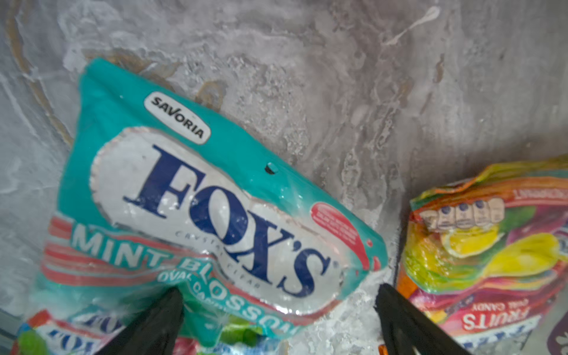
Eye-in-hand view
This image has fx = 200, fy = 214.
Q: how far are the fingertips from the spot at 492,255, in cm? Reply in plain English. Answer: Around 12.0 cm to the spot at 492,255.
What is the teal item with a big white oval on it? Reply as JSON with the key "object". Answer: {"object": "bag of Fox's candy"}
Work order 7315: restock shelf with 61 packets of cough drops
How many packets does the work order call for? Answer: 61 packets
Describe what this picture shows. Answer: Colourful candy packets, including a teal Fox's one, lie on a grey marbled surface, with dark gripper tips at the bottom edge.
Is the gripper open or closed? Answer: It's open.
